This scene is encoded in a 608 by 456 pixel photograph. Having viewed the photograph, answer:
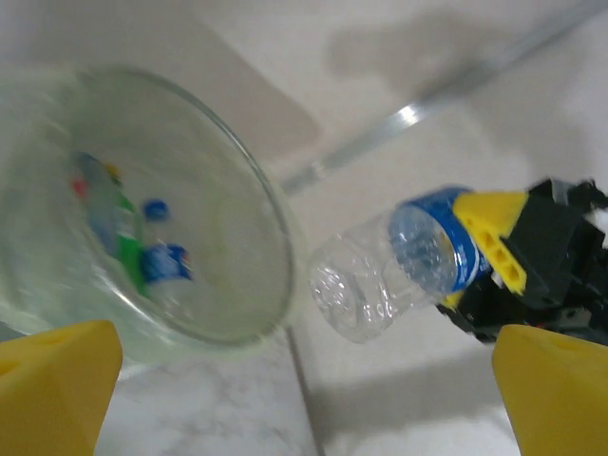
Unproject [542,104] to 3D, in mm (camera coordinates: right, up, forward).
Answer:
(466, 236, 714)

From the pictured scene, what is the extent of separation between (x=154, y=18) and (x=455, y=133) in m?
0.612

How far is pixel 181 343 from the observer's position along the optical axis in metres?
0.241

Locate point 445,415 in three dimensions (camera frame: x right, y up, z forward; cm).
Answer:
(26.8, -35.6, 69.4)

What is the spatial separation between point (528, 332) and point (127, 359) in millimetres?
257

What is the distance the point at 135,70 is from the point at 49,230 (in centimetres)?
17.6

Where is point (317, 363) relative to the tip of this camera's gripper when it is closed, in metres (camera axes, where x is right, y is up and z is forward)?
(0.033, -0.286, 0.762)

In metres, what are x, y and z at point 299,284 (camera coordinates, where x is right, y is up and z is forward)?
(-0.003, -0.061, 0.391)

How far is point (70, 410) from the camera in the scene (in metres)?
0.077

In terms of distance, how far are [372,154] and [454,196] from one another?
676 mm

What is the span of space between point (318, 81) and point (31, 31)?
437 millimetres

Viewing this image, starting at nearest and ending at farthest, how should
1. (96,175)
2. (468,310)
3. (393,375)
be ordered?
(468,310), (96,175), (393,375)

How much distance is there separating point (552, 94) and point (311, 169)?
53.1cm

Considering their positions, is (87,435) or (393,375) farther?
(393,375)

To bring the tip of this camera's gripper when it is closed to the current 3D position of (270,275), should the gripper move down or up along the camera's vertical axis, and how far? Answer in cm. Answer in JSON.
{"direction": "down", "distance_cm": 2.3}

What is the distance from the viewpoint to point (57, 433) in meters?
0.074

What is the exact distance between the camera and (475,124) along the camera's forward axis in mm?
776

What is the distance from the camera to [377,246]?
0.219 m

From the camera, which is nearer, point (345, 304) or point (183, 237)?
point (345, 304)

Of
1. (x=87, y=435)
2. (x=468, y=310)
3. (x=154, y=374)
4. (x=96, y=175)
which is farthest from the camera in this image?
(x=154, y=374)

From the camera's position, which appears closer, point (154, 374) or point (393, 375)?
point (154, 374)

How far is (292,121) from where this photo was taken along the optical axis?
77.8 cm

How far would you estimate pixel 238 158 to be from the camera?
1.421ft

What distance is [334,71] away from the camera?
2.240ft

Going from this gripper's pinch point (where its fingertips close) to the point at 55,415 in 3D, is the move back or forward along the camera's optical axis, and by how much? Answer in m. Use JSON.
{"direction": "back", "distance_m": 0.022}

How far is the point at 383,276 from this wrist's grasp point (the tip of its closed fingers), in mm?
126

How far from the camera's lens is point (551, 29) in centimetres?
71.8
